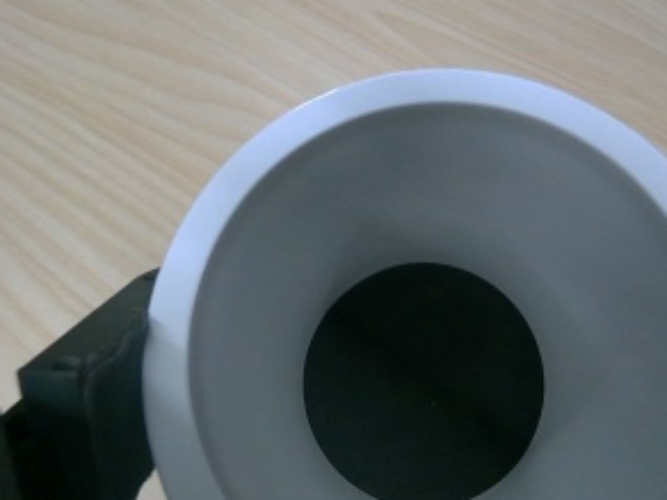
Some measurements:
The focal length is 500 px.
Point to a white cup, then give the depth in cm. If something is missing from the image, reply 'None'.
(455, 181), 9.4 centimeters
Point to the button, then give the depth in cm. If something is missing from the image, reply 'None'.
None
Say whether the point at (528, 478) sits closer to the lens than the point at (85, 170) does.
yes
The point at (259, 377) — depth? (Unit: cm) Number only.
9.8
